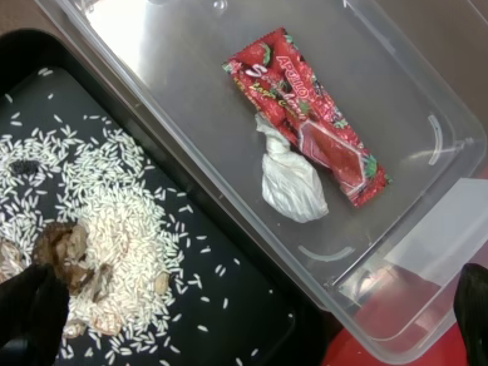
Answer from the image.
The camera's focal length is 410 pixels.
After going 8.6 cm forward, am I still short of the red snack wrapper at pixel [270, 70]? Yes.
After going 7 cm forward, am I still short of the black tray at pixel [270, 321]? Yes.
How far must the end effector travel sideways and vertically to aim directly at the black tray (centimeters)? 0.6 cm to the right and 16.2 cm down.
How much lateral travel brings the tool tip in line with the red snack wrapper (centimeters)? 0.6 cm to the right.
